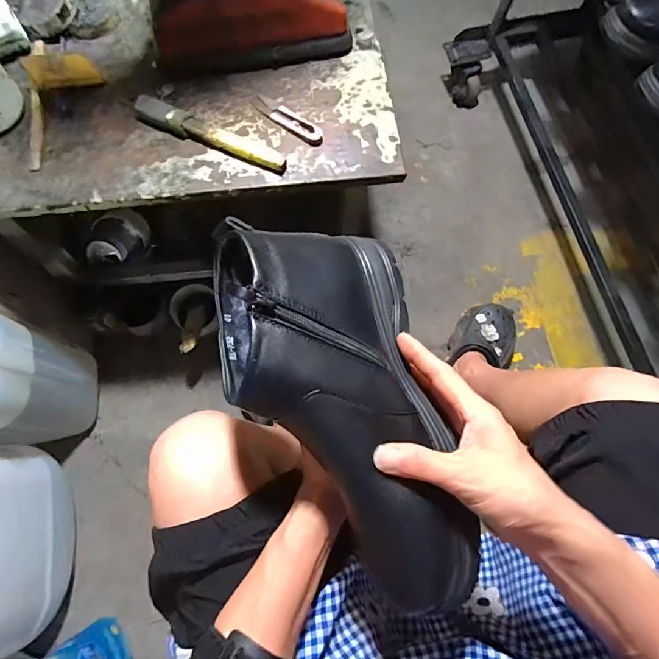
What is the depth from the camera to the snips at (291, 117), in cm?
50.3
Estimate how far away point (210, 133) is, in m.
0.48
